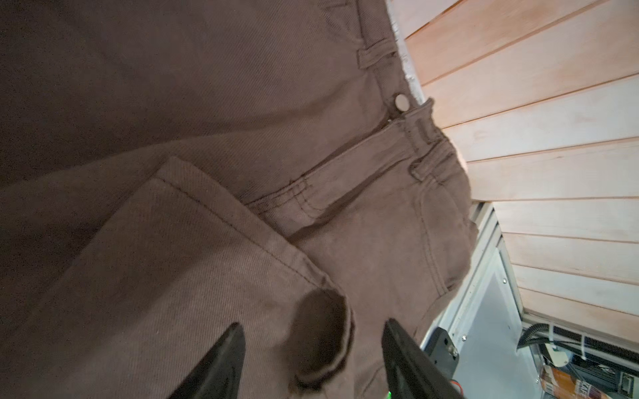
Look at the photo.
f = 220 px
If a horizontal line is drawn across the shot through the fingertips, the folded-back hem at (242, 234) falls above it.
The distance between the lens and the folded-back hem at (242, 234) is 13.7 centimetres.
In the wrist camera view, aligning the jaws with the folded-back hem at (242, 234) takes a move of 4.2 centimetres left and 1.1 centimetres up.
